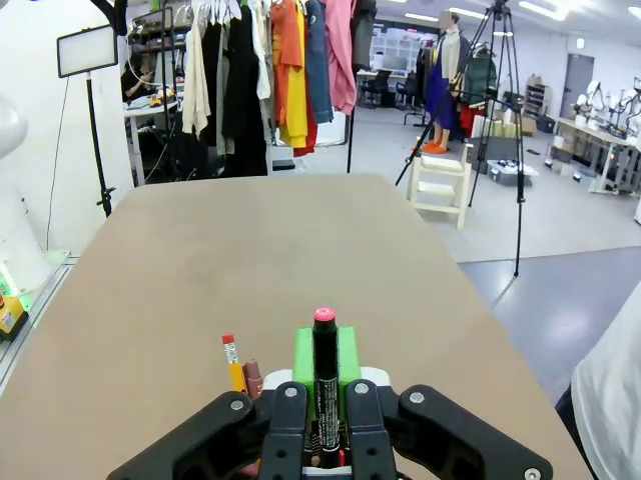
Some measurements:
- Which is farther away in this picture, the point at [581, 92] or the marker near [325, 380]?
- The point at [581, 92]
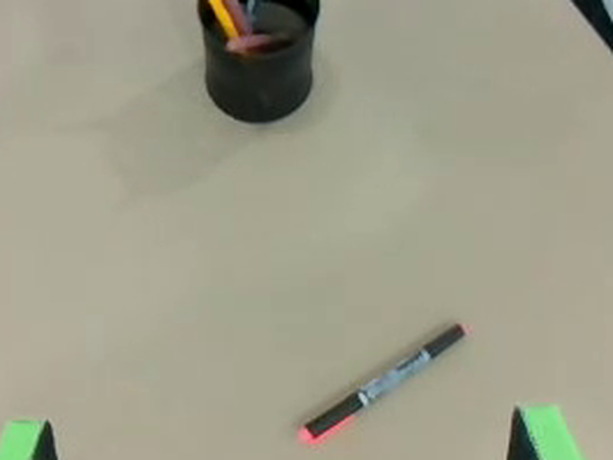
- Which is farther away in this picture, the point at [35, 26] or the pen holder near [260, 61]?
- The point at [35, 26]
